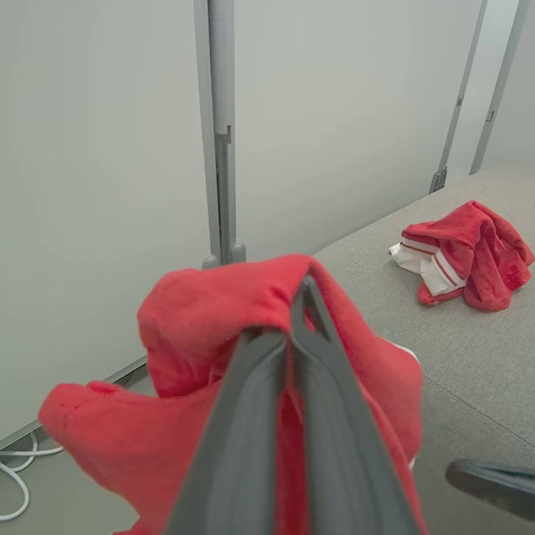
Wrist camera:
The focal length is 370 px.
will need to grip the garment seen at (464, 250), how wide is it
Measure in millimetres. about 145 millimetres
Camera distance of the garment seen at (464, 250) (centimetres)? about 42.2 centimetres
